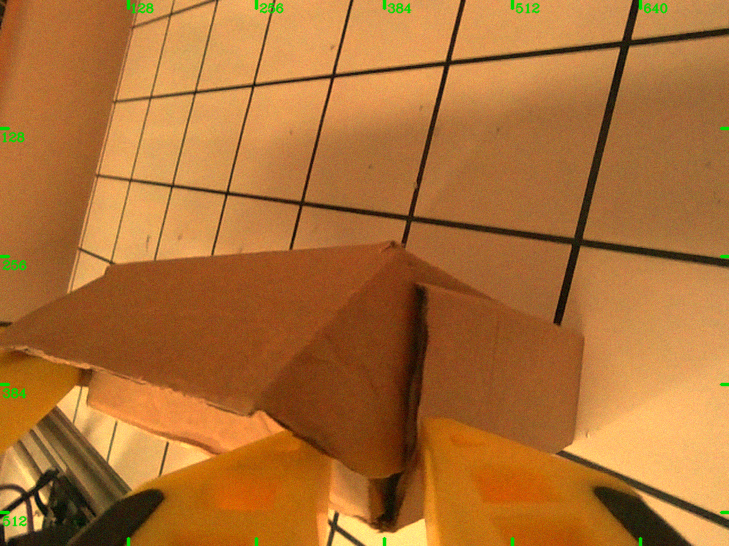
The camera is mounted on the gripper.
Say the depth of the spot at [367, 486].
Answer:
3.5 inches
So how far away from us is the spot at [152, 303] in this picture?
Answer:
5.3 inches
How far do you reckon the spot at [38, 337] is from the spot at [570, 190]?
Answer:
9.2 inches
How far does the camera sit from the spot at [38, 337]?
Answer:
5.8 inches
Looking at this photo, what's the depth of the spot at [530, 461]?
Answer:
2.8 inches
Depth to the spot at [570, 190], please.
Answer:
8.9 inches
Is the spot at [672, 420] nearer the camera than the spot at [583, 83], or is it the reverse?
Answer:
The spot at [672, 420]
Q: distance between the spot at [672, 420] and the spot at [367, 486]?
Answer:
6.4 inches
